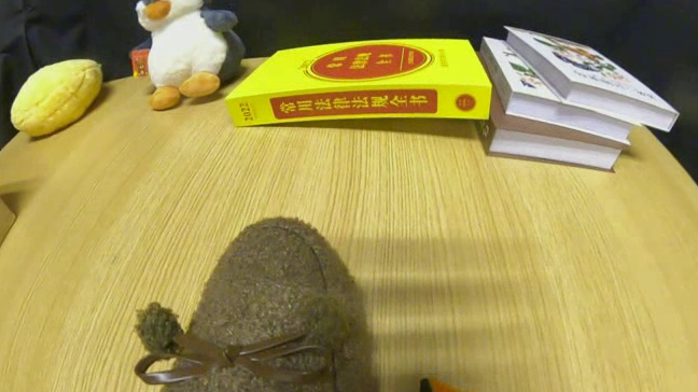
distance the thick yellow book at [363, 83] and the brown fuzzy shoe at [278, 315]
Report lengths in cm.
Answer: About 26.3 centimetres.
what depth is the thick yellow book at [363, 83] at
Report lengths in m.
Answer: 0.324 metres.
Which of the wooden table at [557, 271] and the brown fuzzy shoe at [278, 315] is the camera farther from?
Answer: The wooden table is farther.
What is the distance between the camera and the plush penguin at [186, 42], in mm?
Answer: I'd estimate 386 millimetres.
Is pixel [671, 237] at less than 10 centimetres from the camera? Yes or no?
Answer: no
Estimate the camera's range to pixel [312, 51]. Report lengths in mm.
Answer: It's 436 millimetres away.
